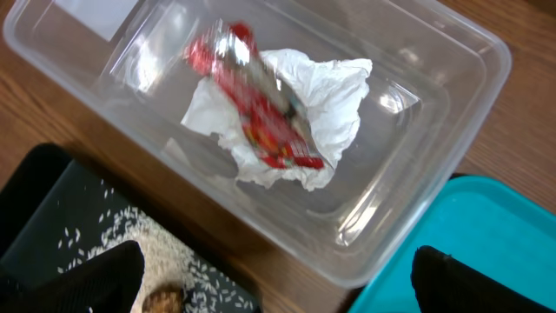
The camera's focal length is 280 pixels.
* **TCP lateral offset to the white napkin at (328,85):** Right by 4.7 centimetres
* **the red shiny wrapper at (281,148) lateral displacement from the fingertips:** Right by 0.2 centimetres
* **the white napkin at (328,85) vertical offset from gripper line, tool frame:** Up by 1.7 centimetres
* **lens-to-white napkin at (328,85) distance:** 26.2 centimetres
* **end effector to the red shiny wrapper at (281,148) axial:** 13.2 centimetres
